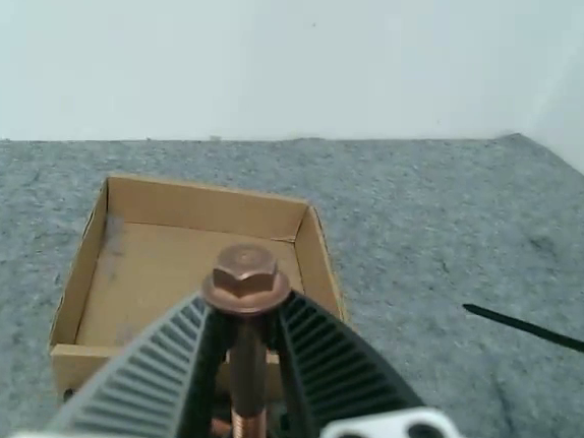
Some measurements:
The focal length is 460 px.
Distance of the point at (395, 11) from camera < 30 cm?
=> No
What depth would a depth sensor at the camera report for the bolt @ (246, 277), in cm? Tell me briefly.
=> 10.9 cm, roughly.
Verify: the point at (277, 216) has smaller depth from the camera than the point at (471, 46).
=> Yes
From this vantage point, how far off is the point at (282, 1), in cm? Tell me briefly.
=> Estimated at 47.2 cm.
